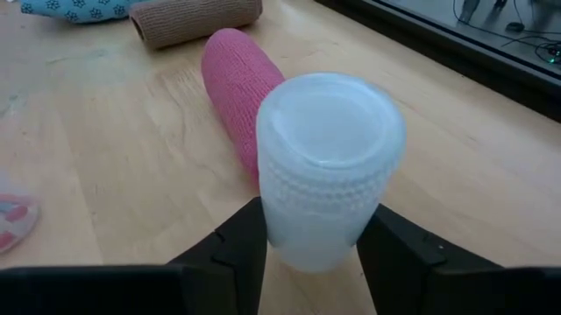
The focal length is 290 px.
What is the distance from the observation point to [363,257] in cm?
9.3

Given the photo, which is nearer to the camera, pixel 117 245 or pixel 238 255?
pixel 238 255

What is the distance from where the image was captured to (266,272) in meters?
0.115

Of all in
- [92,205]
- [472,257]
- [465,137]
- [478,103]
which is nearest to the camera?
[472,257]

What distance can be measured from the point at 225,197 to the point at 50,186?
9.1cm

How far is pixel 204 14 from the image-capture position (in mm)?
230

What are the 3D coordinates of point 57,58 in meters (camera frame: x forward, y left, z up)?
(0.230, 0.183, 0.084)

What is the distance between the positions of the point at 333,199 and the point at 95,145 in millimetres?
157

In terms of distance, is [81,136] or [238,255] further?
[81,136]

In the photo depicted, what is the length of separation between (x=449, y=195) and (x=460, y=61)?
0.127 metres

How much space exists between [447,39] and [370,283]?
20.7 centimetres

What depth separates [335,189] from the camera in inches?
2.38

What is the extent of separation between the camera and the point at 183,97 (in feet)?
0.635

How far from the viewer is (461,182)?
0.474ft

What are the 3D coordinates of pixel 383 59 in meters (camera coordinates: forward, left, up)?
(0.225, -0.081, 0.080)

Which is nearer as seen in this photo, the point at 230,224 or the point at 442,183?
the point at 230,224

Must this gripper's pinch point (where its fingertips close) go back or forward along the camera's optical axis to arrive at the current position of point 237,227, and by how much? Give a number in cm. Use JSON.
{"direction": "back", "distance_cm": 3.2}

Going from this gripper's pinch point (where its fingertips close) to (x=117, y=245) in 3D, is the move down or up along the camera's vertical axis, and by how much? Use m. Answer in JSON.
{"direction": "down", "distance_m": 0.018}

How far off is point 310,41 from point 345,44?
3.0 cm

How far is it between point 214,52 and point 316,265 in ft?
0.430

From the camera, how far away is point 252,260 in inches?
3.00

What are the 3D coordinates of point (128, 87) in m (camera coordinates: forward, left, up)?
(0.203, 0.109, 0.053)

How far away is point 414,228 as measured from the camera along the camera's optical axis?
3.00 inches

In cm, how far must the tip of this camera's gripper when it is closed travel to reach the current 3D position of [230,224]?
3.9

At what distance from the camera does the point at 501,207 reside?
0.441ft

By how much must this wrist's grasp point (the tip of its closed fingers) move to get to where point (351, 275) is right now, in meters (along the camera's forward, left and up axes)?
(0.005, -0.018, -0.028)

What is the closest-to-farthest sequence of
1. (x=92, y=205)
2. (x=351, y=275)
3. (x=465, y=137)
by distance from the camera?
(x=351, y=275), (x=92, y=205), (x=465, y=137)
